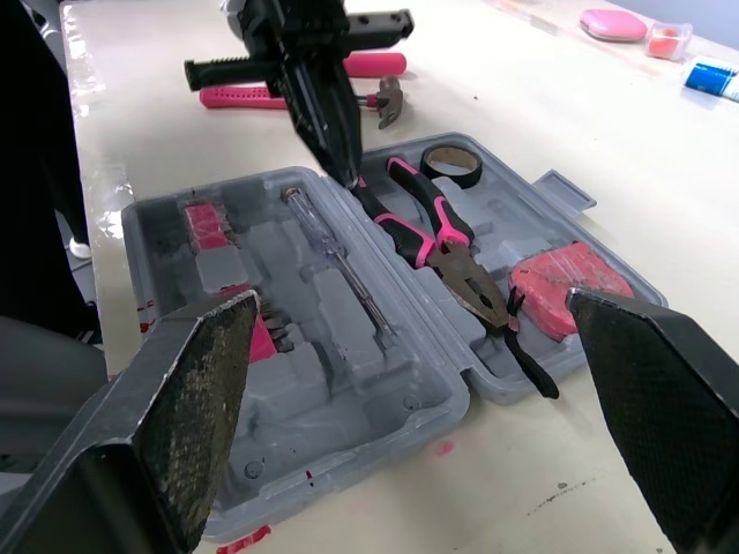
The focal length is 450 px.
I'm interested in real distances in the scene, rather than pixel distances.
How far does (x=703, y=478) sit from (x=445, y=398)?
137 mm

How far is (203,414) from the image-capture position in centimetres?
7.1

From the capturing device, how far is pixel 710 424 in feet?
0.197

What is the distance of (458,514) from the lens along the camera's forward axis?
0.175 meters

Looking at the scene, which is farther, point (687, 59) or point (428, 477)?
point (687, 59)

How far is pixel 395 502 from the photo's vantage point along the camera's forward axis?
0.177 metres

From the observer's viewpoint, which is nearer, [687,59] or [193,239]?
[193,239]

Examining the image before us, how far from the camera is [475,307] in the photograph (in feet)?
0.754

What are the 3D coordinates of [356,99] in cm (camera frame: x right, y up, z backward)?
(-0.6, 8.9, -23.3)

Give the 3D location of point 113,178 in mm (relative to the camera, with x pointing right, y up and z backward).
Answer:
(-179, 65, -315)

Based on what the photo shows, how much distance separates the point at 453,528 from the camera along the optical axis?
17.2cm

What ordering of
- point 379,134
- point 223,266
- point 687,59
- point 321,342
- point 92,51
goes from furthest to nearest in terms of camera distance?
point 687,59, point 92,51, point 379,134, point 223,266, point 321,342

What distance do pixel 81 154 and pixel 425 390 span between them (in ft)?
1.033

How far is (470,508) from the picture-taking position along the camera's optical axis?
17.7 cm

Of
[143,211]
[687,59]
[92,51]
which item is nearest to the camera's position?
[143,211]

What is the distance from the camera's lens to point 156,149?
34.4 centimetres

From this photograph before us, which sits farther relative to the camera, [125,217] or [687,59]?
[687,59]

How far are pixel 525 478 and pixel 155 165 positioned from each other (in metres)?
0.310

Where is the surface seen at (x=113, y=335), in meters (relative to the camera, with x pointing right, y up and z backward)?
(-0.127, -0.032, -0.223)

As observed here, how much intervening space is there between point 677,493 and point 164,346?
0.081m

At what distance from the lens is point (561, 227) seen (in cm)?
27.5

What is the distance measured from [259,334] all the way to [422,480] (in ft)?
0.316
